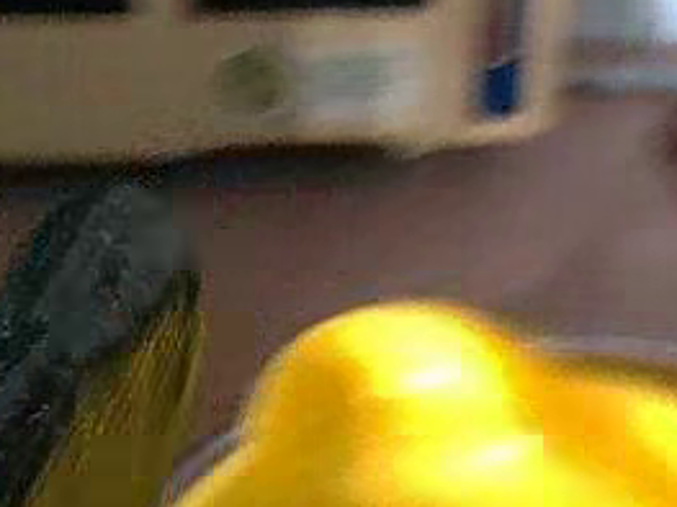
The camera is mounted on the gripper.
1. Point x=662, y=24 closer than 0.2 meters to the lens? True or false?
False.
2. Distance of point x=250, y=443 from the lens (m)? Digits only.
0.160
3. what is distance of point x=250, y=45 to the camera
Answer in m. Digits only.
0.307
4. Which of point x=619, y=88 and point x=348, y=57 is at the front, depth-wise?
point x=348, y=57
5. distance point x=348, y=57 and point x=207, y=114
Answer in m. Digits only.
0.046
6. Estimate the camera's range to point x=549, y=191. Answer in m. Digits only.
0.353
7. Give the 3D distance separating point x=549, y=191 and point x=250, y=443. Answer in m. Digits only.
0.218
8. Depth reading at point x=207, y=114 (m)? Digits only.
0.316
